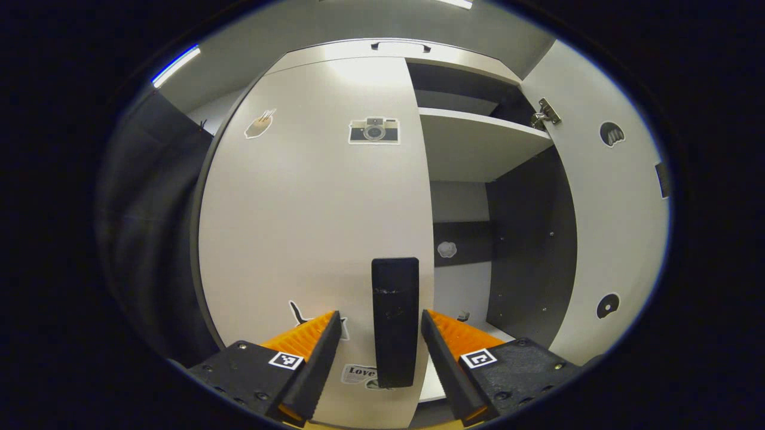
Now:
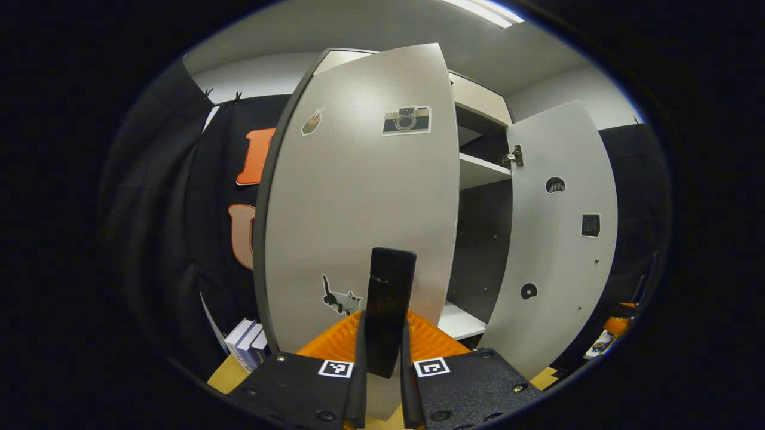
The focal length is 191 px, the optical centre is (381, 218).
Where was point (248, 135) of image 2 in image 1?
hidden
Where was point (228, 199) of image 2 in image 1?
hidden
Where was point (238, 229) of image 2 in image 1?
hidden
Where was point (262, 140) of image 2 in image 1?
hidden
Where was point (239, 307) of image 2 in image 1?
hidden
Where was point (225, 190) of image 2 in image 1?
hidden
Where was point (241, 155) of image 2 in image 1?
hidden
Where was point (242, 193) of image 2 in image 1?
hidden
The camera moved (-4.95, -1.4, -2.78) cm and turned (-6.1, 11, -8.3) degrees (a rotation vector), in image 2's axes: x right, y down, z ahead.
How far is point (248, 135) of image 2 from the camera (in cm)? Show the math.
Match in image 1: hidden, so can't triangulate
Depth ≈ 25.3 cm
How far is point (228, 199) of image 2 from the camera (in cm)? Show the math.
Match in image 1: hidden, so can't triangulate
Depth ≈ 25.5 cm
